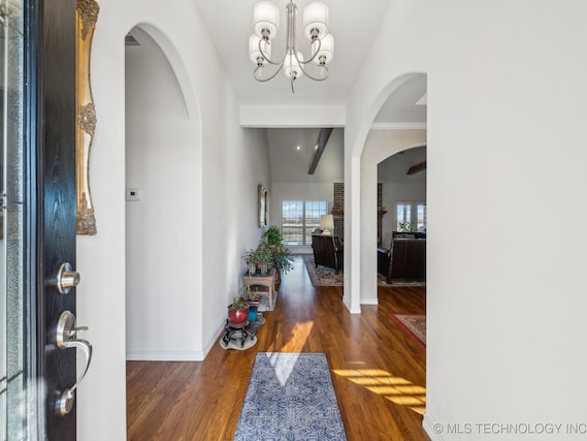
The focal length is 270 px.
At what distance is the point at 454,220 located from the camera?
1396 millimetres

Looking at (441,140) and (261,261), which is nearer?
(441,140)

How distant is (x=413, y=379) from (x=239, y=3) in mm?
3237

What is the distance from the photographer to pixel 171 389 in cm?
197

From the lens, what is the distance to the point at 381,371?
223cm

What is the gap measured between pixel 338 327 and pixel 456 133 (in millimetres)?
2410

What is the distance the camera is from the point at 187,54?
2.04m

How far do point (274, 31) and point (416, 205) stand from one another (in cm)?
924

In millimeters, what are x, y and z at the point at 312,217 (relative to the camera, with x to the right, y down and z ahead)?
(657, -110, 9800)

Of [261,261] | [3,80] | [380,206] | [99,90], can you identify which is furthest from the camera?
[380,206]

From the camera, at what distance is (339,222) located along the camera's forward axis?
9.24 meters

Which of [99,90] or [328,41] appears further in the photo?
[328,41]

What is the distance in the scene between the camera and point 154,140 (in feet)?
7.72

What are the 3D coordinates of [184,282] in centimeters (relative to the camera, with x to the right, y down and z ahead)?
(-95, 54, 234)

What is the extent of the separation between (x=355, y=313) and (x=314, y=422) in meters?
2.04

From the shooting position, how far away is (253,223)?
5.38 meters

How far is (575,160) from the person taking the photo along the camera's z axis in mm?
798

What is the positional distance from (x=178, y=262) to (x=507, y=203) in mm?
2259

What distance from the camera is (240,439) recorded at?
5.01 ft

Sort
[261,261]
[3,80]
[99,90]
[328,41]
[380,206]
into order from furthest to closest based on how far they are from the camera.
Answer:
[380,206] > [261,261] > [328,41] > [99,90] > [3,80]

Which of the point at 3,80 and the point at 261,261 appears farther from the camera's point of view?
the point at 261,261

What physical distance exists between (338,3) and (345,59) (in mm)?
757

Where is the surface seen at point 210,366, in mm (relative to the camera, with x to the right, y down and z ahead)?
(-694, 1218, 2263)
